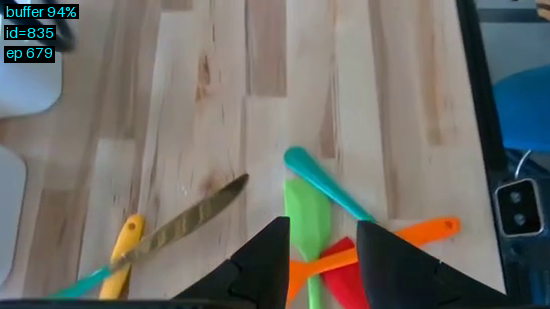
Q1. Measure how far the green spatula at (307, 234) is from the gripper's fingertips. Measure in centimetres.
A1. 17.3 cm

